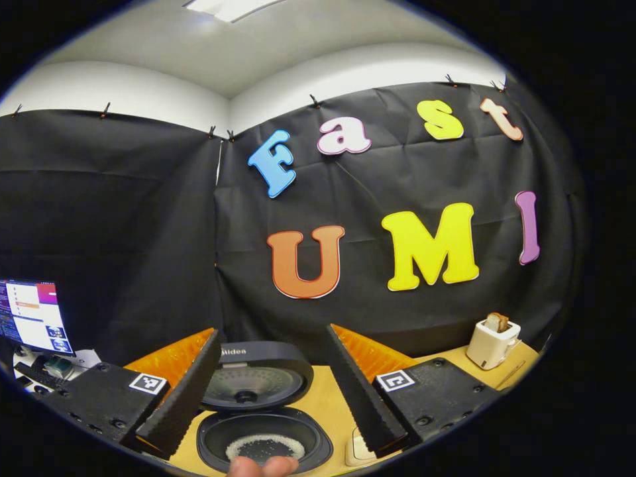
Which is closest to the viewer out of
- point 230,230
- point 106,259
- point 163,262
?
point 106,259

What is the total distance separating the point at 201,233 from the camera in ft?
2.667

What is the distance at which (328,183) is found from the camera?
754 mm

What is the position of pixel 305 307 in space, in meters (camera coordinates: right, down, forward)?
(-0.036, 0.280, 0.716)

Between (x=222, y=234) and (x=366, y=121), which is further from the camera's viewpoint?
(x=222, y=234)

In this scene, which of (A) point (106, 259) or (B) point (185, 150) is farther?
(B) point (185, 150)

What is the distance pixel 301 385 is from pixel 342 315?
441 mm

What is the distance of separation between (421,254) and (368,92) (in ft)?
2.472

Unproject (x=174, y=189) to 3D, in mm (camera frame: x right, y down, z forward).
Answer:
(-612, -253, 736)

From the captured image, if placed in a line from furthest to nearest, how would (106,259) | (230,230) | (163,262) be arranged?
(230,230) → (163,262) → (106,259)

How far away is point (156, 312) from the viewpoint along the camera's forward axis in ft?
1.972

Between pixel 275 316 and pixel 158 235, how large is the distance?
0.598 meters

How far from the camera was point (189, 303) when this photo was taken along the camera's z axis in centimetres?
70.4

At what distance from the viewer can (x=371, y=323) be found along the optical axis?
63.8 centimetres

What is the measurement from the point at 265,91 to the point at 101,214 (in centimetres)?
132.8

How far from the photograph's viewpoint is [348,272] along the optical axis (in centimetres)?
69.2

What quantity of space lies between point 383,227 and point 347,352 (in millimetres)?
598

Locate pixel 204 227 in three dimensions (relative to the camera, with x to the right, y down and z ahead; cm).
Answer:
(-49.9, -5.7, 83.0)

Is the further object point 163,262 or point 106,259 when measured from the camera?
point 163,262

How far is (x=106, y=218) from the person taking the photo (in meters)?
0.476

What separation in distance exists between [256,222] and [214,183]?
351 mm

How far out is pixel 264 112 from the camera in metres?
0.994

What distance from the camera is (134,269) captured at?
57.2 cm
